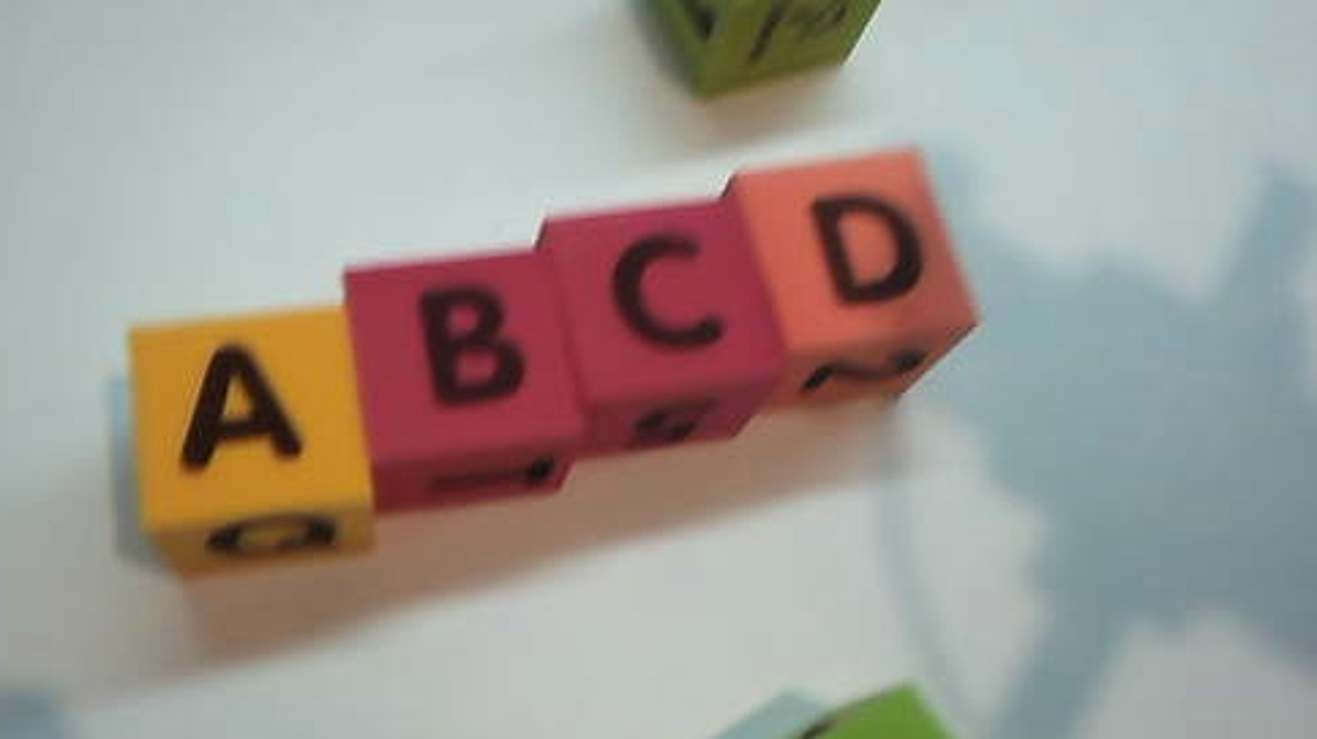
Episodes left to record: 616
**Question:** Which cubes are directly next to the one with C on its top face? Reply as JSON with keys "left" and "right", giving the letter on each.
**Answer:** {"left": "B", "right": "D"}

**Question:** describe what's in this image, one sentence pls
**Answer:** A slightly blurry close-up of colorful lettered cubes on a white surface with pale blue patches, four of them lined up in a row to read A B C D, with parts of green cubes at the top and bottom edges.

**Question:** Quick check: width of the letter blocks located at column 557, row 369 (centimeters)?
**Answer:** About 4.9 cm

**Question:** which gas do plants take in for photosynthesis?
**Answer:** Carbon dioxide

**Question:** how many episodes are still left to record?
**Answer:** 616 episodes

